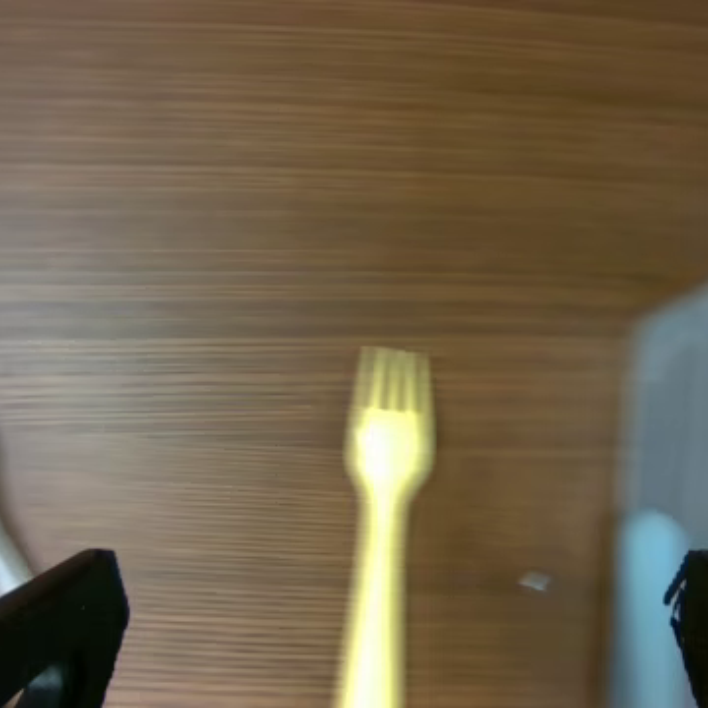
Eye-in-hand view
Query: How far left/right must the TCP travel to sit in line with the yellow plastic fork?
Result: Roughly 0.005 m left for the yellow plastic fork.
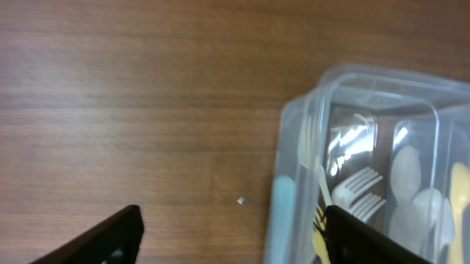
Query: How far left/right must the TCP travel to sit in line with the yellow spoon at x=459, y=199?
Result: Roughly 0.262 m right for the yellow spoon at x=459, y=199.
